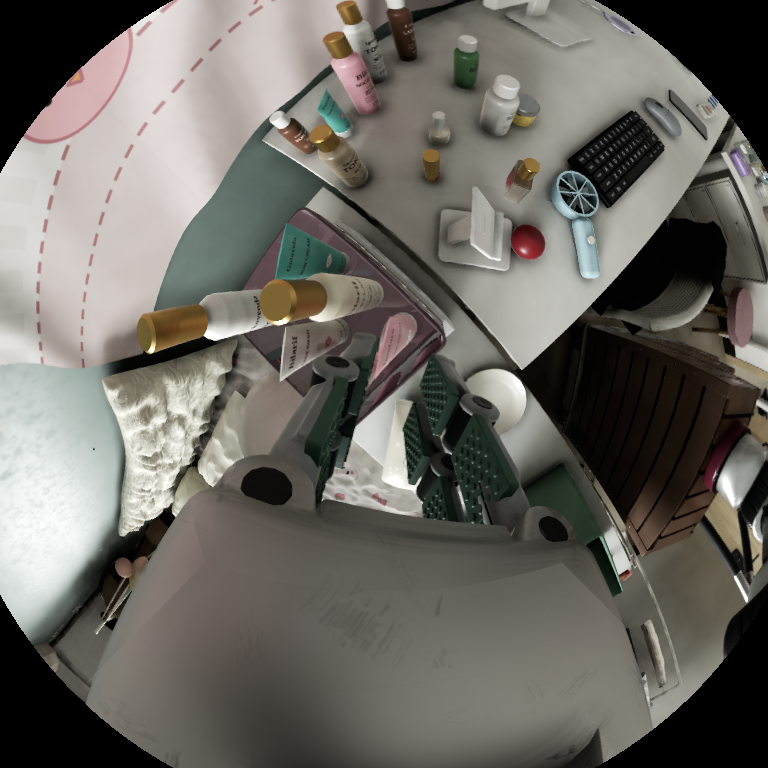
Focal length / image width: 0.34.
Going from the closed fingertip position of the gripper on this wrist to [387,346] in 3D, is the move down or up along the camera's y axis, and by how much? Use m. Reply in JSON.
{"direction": "up", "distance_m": 0.037}

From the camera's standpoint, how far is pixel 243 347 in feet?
2.747

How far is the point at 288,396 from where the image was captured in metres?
0.329

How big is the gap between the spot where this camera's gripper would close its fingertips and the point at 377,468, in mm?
853

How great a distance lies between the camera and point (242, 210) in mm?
478

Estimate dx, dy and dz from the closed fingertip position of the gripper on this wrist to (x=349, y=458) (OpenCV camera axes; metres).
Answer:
(-0.126, 0.254, 0.774)

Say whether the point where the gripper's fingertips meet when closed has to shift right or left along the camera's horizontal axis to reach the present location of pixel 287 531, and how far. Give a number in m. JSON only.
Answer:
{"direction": "left", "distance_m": 0.016}

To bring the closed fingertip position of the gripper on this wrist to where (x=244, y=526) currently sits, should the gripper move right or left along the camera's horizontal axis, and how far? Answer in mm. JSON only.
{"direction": "left", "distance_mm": 22}

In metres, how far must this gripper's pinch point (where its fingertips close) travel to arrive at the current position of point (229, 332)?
0.136

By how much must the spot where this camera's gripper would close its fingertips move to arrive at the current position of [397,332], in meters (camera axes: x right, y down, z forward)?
(0.007, -0.050, 0.077)

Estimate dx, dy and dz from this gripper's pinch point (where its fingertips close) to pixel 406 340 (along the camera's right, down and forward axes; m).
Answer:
(0.017, -0.049, 0.111)

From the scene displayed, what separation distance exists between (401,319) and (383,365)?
0.154 feet

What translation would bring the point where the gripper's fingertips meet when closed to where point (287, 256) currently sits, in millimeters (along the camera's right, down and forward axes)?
(-80, -110, 54)

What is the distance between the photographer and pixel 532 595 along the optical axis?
0.085 ft

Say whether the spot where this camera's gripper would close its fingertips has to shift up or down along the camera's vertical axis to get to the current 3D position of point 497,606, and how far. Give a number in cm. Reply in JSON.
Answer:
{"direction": "down", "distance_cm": 2.1}

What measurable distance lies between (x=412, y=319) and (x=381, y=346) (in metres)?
0.109

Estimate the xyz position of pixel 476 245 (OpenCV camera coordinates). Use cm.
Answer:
(9.7, -14.6, 24.0)

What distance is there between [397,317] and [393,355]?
0.105 ft

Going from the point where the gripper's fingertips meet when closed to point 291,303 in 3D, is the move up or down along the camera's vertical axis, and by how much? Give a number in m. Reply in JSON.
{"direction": "up", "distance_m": 0.047}

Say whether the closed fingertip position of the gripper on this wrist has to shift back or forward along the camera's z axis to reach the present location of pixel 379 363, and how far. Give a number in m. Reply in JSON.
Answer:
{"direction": "forward", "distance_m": 0.062}
